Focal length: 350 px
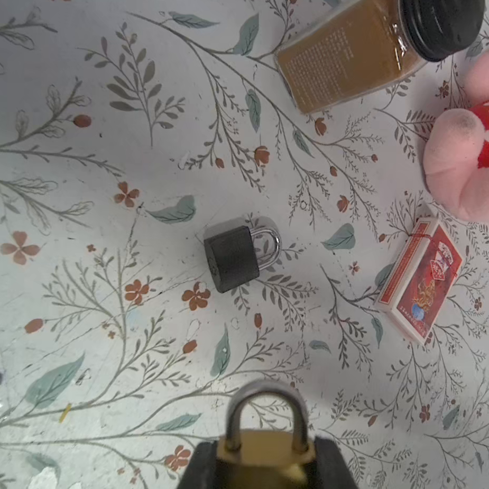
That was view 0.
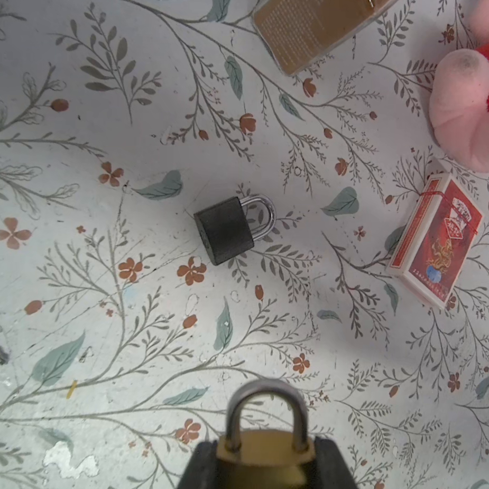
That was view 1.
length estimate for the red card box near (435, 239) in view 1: 9.1 centimetres
